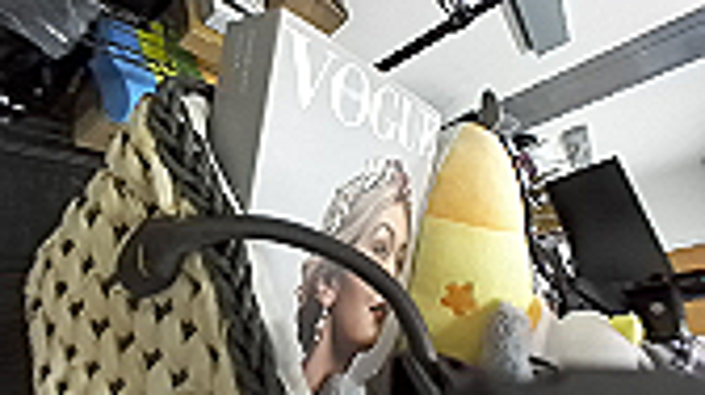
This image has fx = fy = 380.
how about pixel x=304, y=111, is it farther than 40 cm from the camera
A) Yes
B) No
B) No
